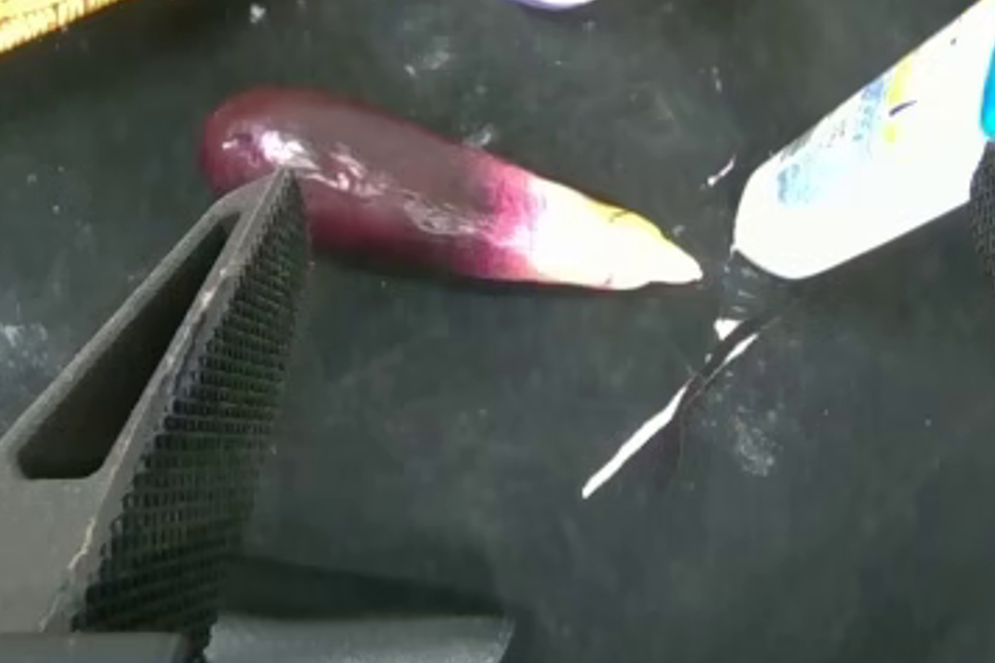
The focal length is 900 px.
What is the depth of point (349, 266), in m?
0.296
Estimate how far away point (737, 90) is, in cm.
36.9
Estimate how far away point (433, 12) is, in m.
0.338
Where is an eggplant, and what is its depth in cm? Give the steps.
Pixel: (419, 201)
Edges: (203, 129), (645, 285)
Span in the image = √((645 − 203)² + (285 − 129)²) = 469 px
Physical span ≈ 15.1 cm
Depth = focal length × physical span ÷ span in the image = 900 × 15.1 ÷ 469 = 29.0 cm
